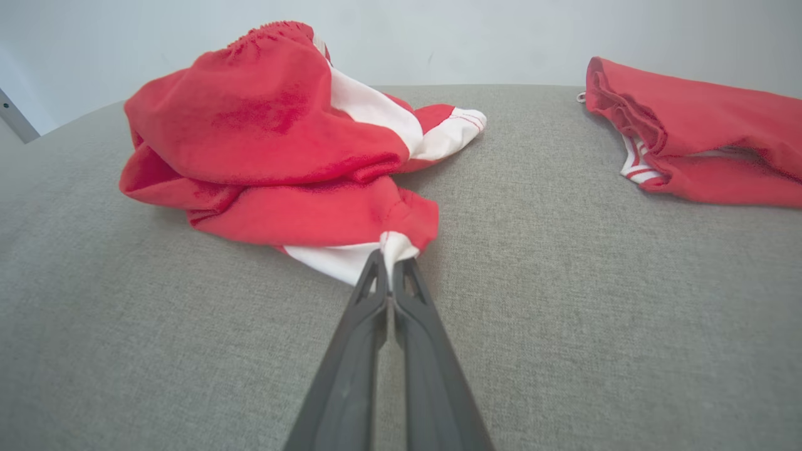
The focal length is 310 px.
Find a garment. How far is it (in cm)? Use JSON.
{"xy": [274, 143], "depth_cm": 17.2}
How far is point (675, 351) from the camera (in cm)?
12.5
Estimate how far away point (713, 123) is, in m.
0.178
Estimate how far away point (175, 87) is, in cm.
16.2
